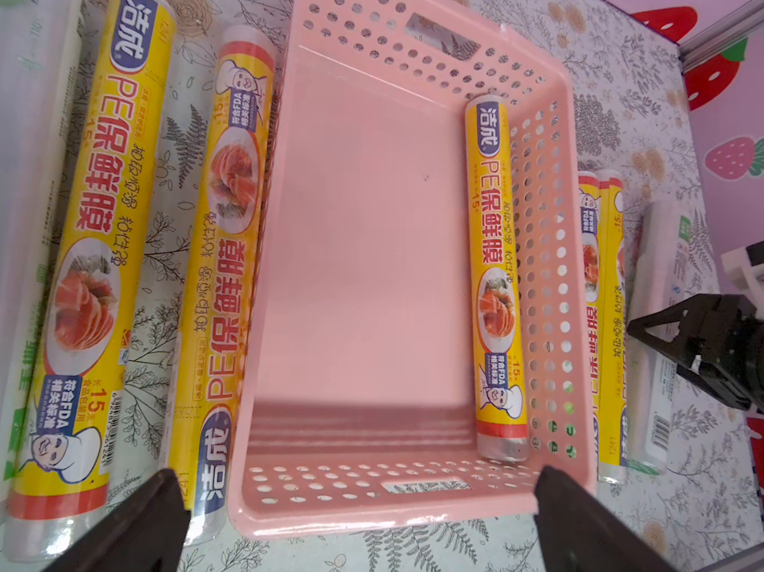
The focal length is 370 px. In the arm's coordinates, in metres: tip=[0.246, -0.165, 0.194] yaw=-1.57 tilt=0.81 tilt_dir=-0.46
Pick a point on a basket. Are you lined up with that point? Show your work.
Basket: at (365, 520)
Where the gripper would land, going straight down: (255, 408)
Error right in the image ≈ 0.047 m
Error up in the image ≈ -0.046 m
Image right, in the arm's axes = (cos(yaw), sin(yaw)) = (cos(-1.57), sin(-1.57)) = (0.001, -1.000)
Image up, in the arm's axes = (-sin(yaw), cos(yaw)) = (1.000, 0.001)
Move = error right × image right + error up × image up = 0.047 × (0.001, -1.000) + (-0.046) × (1.000, 0.001) = (-0.046, -0.047) m
Goal = tip + move = (0.246, -0.165) + (-0.046, -0.047) = (0.200, -0.212) m
Distance to move = √((-0.046)² + (-0.047)²) = 0.066 m
Lined up (within 0.02 m)? 0.066 ≥ 0.02, so no
